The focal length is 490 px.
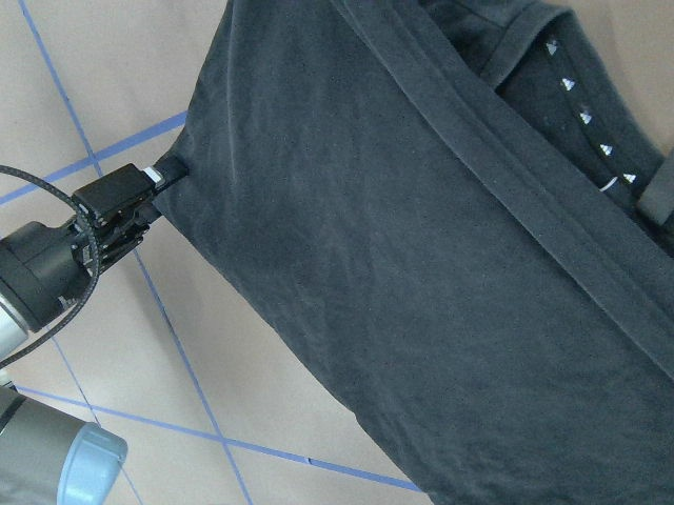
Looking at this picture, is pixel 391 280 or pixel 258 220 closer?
pixel 391 280

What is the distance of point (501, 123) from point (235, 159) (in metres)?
0.223

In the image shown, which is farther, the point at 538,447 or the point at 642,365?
the point at 538,447

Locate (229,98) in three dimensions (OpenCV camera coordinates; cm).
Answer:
(-8.8, -12.3, 39.1)

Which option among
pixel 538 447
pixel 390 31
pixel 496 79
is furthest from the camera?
pixel 538 447

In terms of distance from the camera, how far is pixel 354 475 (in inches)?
20.32

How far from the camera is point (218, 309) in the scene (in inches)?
21.13

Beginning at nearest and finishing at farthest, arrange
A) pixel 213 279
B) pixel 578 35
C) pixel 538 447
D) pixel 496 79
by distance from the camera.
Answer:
1. pixel 578 35
2. pixel 496 79
3. pixel 538 447
4. pixel 213 279

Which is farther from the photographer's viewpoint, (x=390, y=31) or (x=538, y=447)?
(x=538, y=447)

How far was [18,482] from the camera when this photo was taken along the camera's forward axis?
1.294 ft

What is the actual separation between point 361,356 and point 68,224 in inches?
10.55

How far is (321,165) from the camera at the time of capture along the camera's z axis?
1.218 feet

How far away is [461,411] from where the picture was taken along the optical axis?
391 mm

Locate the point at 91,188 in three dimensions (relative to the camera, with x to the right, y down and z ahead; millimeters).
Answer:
(-196, -49, 385)

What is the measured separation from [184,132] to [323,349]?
23.7 centimetres

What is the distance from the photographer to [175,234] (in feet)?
1.726

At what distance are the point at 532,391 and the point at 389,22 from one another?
0.877 ft

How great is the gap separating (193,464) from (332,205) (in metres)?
0.553

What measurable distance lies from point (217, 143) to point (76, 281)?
16.3cm

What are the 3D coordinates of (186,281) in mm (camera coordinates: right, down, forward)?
(-171, 35, 551)

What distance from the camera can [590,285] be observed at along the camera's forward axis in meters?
0.291

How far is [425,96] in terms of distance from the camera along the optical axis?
12.02 inches

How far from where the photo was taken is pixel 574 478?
0.356m
